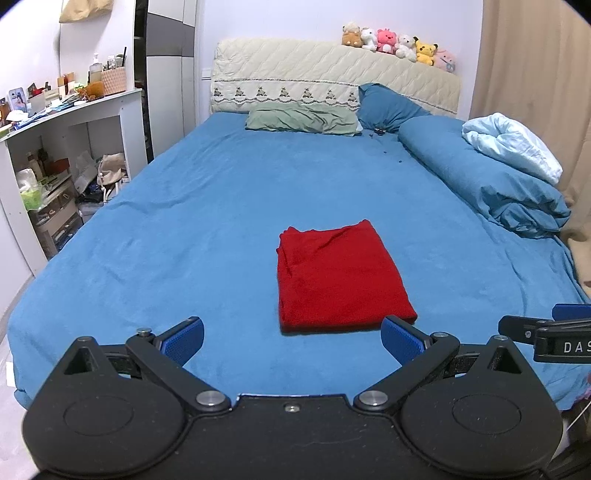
### From the camera, how far is the point at x=352, y=98? [inches]
Somewhere near 62.6 in.

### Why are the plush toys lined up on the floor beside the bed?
They're on top of the headboard, not the floor.

### The red garment seen at x=338, y=281 is how far from the camera? [inches]
About 18.5 in from the camera.

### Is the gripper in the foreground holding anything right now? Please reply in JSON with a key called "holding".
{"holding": null}

### Is the point at x=137, y=233 or the point at x=238, y=164 the nearer one?
Going with the point at x=137, y=233.

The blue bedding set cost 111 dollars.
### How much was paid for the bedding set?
111 dollars

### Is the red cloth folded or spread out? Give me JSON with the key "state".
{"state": "folded"}

